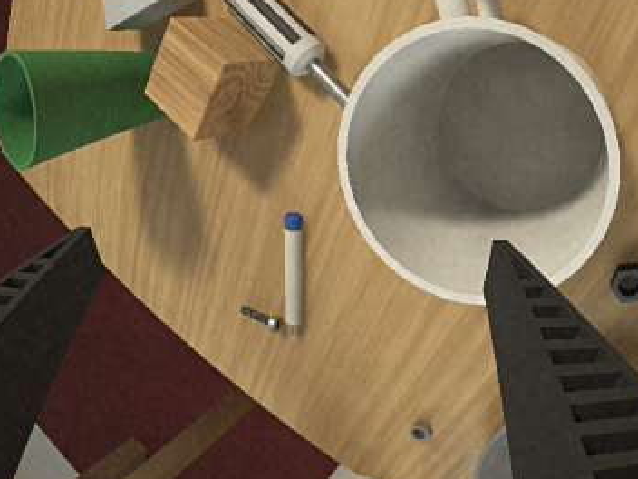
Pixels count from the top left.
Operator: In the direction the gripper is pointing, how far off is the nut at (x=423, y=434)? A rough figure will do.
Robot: Approximately 7 cm
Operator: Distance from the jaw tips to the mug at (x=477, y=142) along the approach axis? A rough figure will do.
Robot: Approximately 11 cm
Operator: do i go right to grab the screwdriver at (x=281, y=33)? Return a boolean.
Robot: False
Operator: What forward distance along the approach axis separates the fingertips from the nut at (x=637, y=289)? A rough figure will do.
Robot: Approximately 6 cm
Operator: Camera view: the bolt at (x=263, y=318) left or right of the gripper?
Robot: Left
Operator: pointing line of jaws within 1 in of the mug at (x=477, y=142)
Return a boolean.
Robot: False
